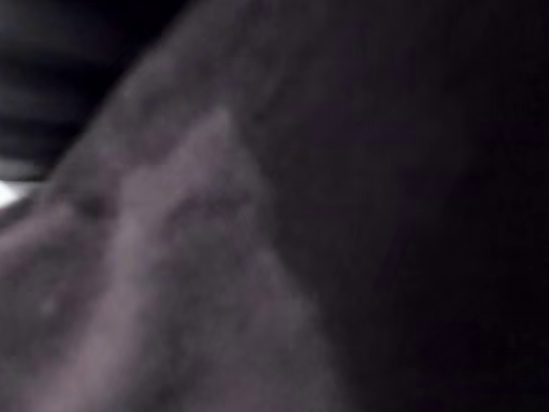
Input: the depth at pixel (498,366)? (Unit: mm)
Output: 45 mm.
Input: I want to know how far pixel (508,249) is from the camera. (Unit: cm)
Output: 5.1 cm.
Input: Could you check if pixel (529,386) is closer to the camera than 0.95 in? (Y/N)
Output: N.
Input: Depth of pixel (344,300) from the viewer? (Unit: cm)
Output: 5.8 cm.
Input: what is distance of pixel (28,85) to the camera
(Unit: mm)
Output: 134 mm.
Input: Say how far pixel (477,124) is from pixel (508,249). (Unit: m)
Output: 0.024 m.
